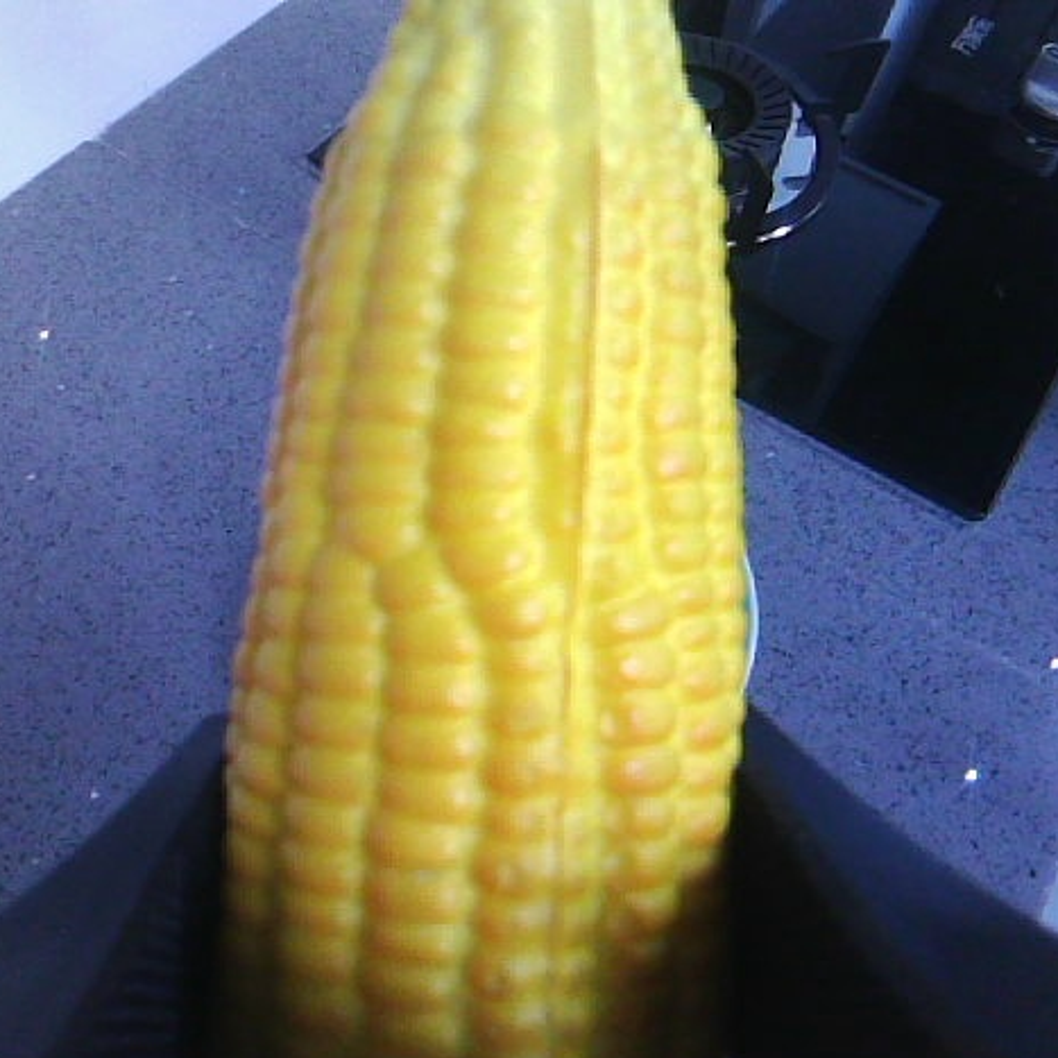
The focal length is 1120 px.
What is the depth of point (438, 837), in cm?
8.4
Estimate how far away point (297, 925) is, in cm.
8.8
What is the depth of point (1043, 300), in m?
0.609
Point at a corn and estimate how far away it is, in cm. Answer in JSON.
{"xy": [488, 703], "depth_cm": 8.4}
